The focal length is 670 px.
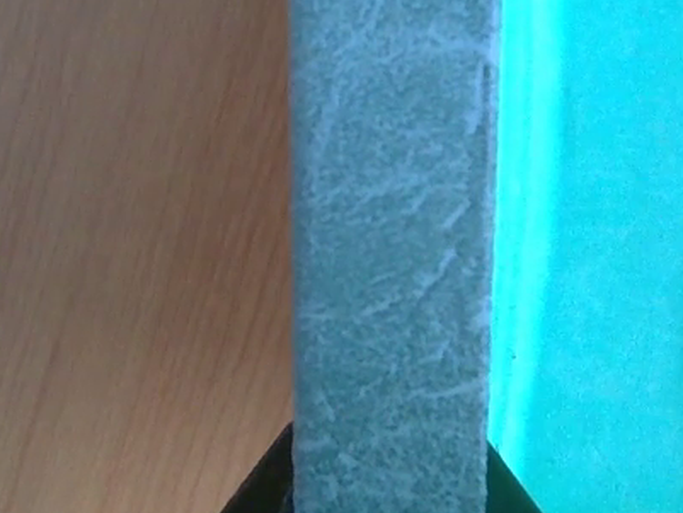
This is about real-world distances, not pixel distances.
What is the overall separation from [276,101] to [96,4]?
0.056 meters

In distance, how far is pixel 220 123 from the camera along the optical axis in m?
0.187

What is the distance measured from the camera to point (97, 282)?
19.8 cm

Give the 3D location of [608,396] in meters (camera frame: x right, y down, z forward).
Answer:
(0.064, 0.033, 0.158)

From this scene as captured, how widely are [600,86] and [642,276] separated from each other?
4.6 centimetres

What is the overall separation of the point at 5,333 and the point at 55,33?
89 millimetres

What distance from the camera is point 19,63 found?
18.7 centimetres

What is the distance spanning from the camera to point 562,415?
0.159 metres

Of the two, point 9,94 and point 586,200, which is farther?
point 9,94

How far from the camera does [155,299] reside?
19.8 centimetres

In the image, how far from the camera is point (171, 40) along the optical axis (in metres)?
0.184

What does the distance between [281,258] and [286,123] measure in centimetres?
3.8

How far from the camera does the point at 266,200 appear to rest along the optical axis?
191 millimetres

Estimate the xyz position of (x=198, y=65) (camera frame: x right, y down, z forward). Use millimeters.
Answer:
(-40, -53, 185)

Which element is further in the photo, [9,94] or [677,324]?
[9,94]

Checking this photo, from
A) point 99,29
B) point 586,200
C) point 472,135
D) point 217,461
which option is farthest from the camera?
point 217,461

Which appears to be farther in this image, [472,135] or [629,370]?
[629,370]

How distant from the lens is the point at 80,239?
196mm

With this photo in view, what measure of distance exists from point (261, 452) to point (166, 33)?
125 mm

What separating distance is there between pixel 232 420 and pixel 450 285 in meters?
0.160

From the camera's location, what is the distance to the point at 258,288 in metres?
0.196

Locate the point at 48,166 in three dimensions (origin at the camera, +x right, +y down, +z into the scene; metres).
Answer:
(-0.083, -0.026, 0.192)

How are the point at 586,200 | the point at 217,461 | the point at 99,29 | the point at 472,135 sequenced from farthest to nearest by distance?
the point at 217,461, the point at 99,29, the point at 586,200, the point at 472,135
